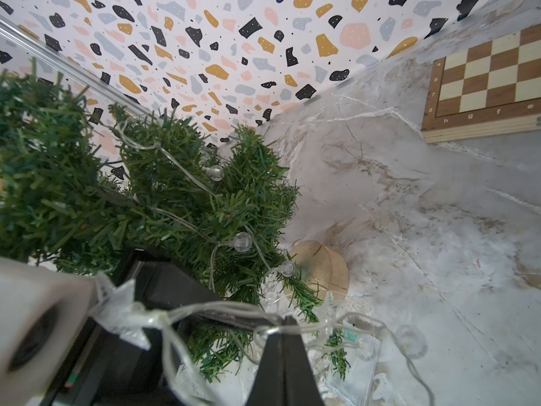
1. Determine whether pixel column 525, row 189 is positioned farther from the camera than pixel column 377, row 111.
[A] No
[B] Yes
[A] No
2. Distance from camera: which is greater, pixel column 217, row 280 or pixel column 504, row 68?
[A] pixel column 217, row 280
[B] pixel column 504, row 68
[B] pixel column 504, row 68
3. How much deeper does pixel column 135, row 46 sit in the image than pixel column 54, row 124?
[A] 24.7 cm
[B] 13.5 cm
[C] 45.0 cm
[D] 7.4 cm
[C] 45.0 cm
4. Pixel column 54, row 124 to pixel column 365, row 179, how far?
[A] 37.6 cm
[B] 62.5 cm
[A] 37.6 cm
